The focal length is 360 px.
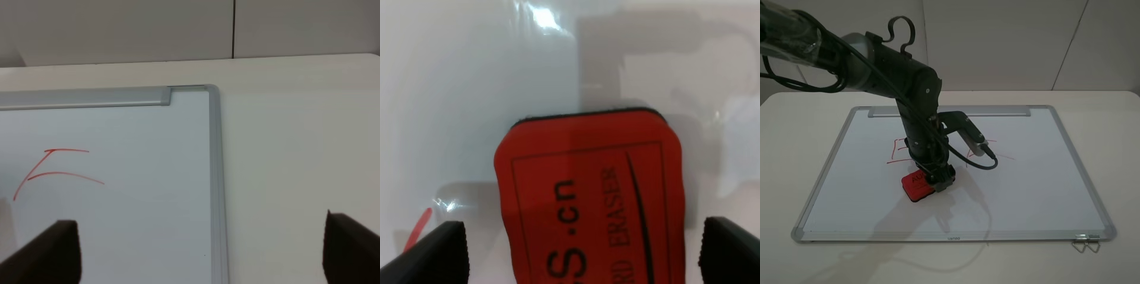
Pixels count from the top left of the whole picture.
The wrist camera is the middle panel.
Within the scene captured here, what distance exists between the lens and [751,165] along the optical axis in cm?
12.5

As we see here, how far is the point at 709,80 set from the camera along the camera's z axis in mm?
117

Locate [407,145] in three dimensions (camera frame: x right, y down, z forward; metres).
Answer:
(-0.057, 0.002, 0.128)

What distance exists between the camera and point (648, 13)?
11.1 centimetres

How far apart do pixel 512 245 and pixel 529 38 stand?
0.067 meters

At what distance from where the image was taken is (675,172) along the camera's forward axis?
10.8cm

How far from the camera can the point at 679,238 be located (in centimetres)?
11.4

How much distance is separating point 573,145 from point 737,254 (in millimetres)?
52

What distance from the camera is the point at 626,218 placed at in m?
0.112

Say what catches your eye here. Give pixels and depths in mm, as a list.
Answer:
- short red stroke (416, 230): 137 mm
- eraser (587, 201): 111 mm

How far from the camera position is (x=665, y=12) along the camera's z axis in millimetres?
111

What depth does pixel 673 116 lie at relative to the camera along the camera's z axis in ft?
0.397

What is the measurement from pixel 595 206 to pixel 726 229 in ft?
0.122

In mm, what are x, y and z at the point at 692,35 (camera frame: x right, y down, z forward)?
(38, -33, 113)

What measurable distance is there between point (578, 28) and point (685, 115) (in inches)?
1.80
